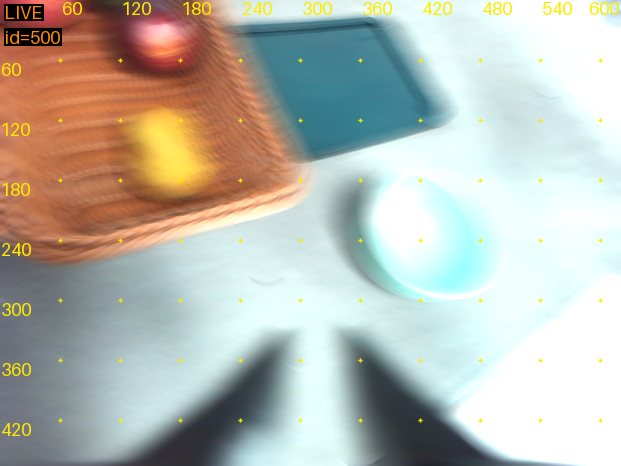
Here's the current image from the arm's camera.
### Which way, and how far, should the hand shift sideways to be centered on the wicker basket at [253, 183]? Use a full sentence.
Relative to the jaws, the side-to-side position of the wicker basket at [253, 183] is 5.3cm left.

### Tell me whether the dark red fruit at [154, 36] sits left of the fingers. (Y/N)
Y.

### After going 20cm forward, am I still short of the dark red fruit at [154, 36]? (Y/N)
Y.

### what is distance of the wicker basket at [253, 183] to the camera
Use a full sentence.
From the lens, the wicker basket at [253, 183] is about 35.8cm away.

